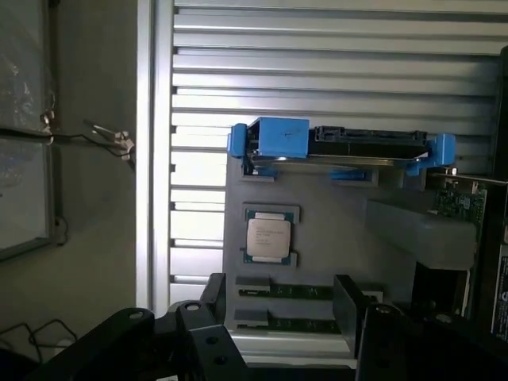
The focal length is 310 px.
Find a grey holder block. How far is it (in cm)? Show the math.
Location: (441, 242)
Edge pixels: (413, 256), (426, 213)
Size in the image = √((426 − 413)² + (256 − 213)²) = 45 px
Physical size ≈ 2.9 cm
Depth = focal length × physical size ÷ size in the image = 310 × 2.9 ÷ 45 = 20.0 cm
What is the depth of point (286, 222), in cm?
30.7
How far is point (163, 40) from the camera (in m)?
0.317
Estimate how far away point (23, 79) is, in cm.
97.3
